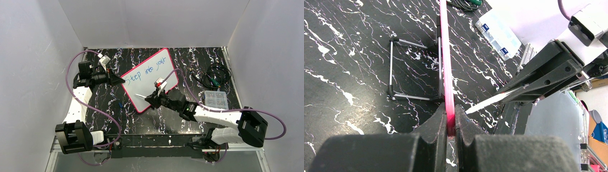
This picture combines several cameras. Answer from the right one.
**Question:** What depth does the camera see the pink strip @ column 444, row 54 at? Report lengths in centimeters.
**Answer:** 13.0

**Question:** From where this photo was taken, how far away is the point at column 509, row 38? Report lengths in centimeters.
**Answer:** 65.4

**Question:** whats closer to the camera the point at column 369, row 72 or the point at column 472, row 56
**Answer:** point at column 369, row 72

**Question:** What's the depth of the point at column 422, row 29 in this frame? Report lengths in centimeters.
**Answer:** 46.2

**Question:** How much more remote from the camera is the point at column 594, row 153 than the point at column 485, row 157? Report lengths in centimeters.
**Answer:** 72.4

**Question:** How far away from the viewer does the point at column 401, row 119 sit? Report lengths in centimeters.
**Answer:** 34.0

